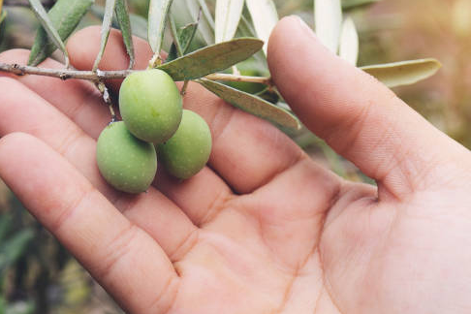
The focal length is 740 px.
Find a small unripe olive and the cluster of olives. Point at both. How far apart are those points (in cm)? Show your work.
Small unripe olive: at (150, 105), depth ≈ 21.4 cm
Cluster of olives: at (151, 135), depth ≈ 21.9 cm
Difference in the image plane ≈ 0.9 cm
Depth difference = 21.9 − 21.4 = 0.5 cm
Straight-line distance = √(difference in the image plane² + depth difference²) = √(0.9² + 0.5²) = 1.0 cm
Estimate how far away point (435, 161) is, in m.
0.255
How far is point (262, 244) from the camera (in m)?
0.282
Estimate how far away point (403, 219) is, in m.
0.252
